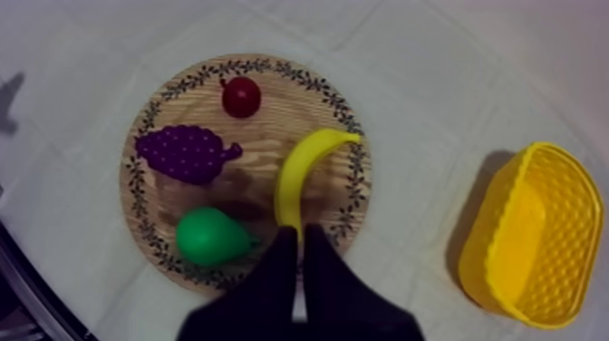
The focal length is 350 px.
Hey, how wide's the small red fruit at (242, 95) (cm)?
4.5 cm
